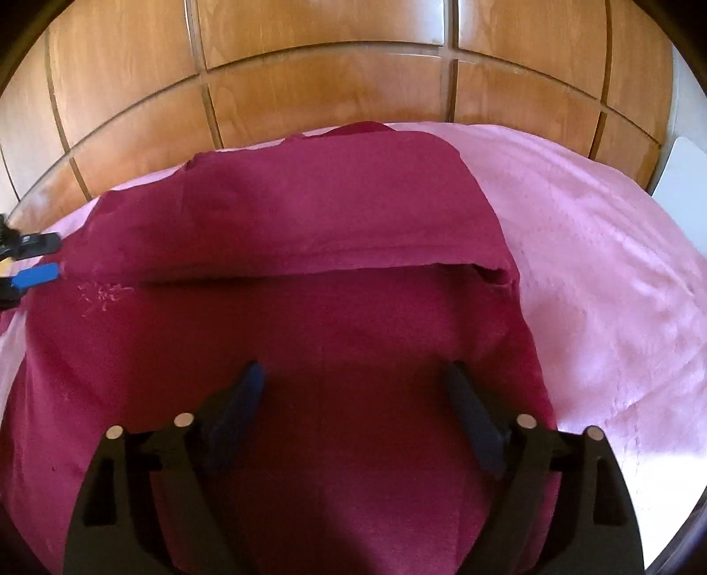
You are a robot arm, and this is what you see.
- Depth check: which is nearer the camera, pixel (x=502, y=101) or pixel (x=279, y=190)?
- Pixel (x=279, y=190)
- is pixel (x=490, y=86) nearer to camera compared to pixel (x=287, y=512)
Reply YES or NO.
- NO
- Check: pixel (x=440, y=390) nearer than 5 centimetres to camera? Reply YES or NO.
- NO
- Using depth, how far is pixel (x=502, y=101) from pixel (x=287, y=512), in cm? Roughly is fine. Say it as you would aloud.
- Fifty-seven centimetres
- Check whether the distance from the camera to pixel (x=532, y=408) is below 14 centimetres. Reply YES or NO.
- YES
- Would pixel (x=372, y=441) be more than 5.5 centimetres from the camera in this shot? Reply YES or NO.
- YES
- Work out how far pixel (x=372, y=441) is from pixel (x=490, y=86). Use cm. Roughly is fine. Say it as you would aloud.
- Fifty-two centimetres
